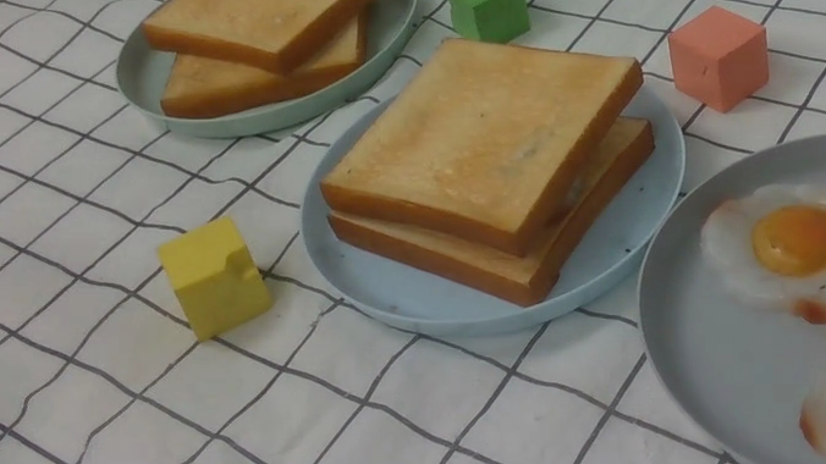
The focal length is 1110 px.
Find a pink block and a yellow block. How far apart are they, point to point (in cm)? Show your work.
Pink block: pixel (722, 42), depth ≈ 55.6 cm
Yellow block: pixel (207, 261), depth ≈ 50.0 cm
Difference across the image ≈ 26.2 cm
Depth difference = 55.6 - 50.0 = 5.6 cm
Total distance = sqrt(difference across the image^2 + depth difference^2) = sqrt(26.2^2 + 5.6^2) = 26.8 cm
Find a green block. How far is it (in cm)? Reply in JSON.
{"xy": [489, 9], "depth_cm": 63.9}
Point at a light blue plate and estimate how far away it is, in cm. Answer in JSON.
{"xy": [402, 296], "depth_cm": 50.6}
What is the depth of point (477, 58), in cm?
56.8
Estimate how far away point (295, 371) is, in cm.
48.5
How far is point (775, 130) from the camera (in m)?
0.548
